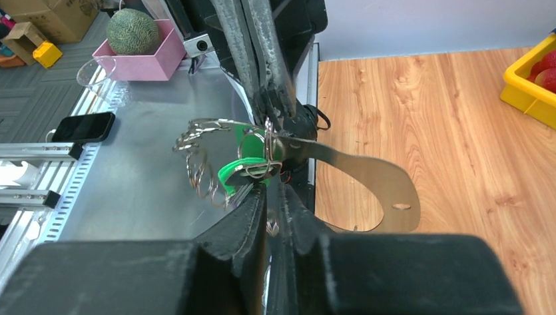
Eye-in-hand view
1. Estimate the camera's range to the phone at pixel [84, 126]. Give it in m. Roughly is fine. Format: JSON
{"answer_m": 0.64}
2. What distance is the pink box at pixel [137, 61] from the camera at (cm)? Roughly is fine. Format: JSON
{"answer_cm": 63}
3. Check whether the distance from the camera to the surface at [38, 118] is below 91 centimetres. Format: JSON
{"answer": false}
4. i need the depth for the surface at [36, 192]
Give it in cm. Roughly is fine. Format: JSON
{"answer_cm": 55}
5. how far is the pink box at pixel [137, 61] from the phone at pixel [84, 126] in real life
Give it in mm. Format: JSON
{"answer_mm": 192}
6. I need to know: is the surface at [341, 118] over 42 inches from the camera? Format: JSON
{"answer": false}
